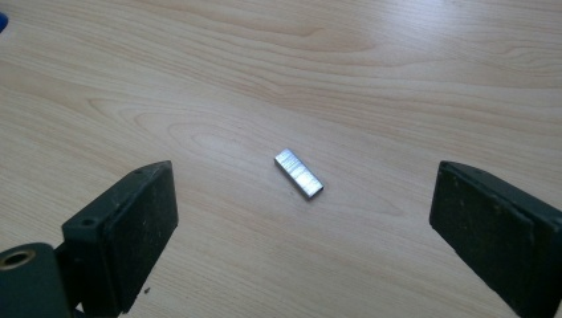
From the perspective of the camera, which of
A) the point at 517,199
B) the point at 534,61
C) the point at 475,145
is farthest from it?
the point at 534,61

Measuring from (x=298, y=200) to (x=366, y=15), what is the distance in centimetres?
17.3

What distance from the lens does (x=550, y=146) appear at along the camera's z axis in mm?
188

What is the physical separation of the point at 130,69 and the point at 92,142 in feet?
0.228

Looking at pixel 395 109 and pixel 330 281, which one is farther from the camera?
pixel 395 109

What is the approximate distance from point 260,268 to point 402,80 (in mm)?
169

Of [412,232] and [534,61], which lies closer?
[412,232]

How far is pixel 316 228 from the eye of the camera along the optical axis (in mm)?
179

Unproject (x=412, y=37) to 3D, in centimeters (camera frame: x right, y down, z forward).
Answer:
(10.7, -9.8, 23.2)

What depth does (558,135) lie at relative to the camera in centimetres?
19.1

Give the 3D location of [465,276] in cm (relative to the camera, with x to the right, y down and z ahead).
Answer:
(10.5, 6.7, 16.3)

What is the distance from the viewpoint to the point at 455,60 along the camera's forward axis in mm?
221

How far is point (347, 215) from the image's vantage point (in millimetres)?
181

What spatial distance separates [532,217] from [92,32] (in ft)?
1.079

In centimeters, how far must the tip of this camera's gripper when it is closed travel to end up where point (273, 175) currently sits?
8.4

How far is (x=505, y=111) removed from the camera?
0.657 ft

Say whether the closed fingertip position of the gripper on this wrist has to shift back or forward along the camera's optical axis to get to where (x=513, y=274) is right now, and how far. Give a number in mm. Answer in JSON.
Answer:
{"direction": "back", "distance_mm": 47}

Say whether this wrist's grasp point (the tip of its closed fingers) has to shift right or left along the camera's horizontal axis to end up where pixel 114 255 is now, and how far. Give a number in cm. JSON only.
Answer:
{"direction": "left", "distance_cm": 4.5}

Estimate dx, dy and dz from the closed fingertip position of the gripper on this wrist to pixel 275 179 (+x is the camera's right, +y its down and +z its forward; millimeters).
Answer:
(-12, 7, 81)

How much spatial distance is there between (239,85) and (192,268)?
13.6 cm

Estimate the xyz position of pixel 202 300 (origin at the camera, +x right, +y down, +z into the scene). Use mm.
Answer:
(-46, 83, 167)

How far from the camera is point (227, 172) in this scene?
0.198 meters

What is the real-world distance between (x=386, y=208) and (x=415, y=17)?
168 mm

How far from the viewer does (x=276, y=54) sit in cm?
23.6

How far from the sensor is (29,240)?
0.621 feet

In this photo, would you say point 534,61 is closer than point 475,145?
No

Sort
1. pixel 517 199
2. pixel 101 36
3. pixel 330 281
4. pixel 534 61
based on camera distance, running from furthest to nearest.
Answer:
1. pixel 101 36
2. pixel 534 61
3. pixel 330 281
4. pixel 517 199
